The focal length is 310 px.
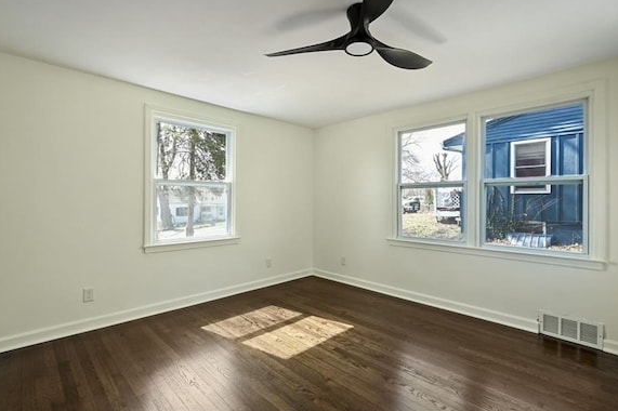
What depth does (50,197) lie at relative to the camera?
2913mm

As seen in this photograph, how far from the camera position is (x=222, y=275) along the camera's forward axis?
13.6 ft

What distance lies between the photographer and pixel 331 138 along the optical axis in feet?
16.3

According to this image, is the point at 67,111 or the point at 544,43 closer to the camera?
the point at 544,43

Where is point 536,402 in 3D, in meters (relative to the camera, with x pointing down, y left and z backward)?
(1.25, -1.44, -1.96)

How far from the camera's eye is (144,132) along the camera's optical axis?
3452mm

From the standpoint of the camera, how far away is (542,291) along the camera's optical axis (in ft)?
9.66

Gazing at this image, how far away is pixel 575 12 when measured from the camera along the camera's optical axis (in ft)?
6.31

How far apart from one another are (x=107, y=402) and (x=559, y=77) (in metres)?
4.42

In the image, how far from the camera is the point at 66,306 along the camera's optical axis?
3.01 metres

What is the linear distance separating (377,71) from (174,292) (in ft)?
10.8

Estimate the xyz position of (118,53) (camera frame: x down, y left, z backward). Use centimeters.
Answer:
(-126, 158, -263)

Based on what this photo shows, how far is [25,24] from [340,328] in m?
3.49

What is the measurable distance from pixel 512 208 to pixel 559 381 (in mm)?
1642

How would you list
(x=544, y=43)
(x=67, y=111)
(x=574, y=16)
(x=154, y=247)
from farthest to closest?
(x=154, y=247), (x=67, y=111), (x=544, y=43), (x=574, y=16)

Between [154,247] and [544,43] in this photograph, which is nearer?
[544,43]

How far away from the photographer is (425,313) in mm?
3506

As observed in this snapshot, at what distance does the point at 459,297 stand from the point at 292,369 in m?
2.19

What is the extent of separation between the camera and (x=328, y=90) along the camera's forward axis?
11.2 feet

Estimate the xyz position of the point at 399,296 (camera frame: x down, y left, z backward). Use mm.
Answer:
(1188, -1189, -4054)

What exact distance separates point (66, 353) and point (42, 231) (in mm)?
1075

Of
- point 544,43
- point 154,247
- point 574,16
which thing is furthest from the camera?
point 154,247

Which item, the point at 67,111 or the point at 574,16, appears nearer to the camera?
the point at 574,16
